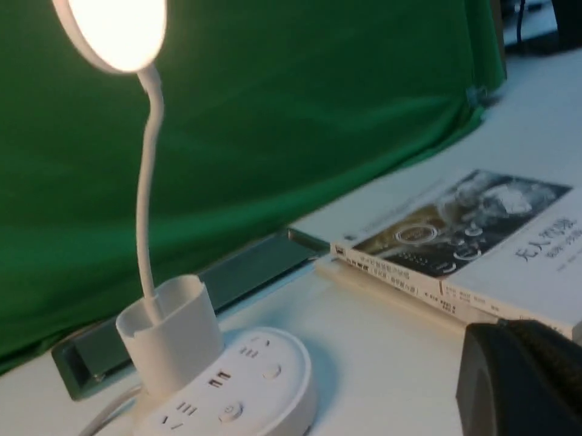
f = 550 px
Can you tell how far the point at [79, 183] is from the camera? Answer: Approx. 502 millimeters
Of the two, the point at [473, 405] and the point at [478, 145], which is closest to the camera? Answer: The point at [473, 405]
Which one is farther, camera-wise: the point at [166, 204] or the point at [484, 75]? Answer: The point at [484, 75]
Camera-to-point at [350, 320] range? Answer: Approx. 455 millimeters
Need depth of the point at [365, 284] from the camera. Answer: Approx. 482 millimeters
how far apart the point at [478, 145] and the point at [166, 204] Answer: Approx. 404 millimeters
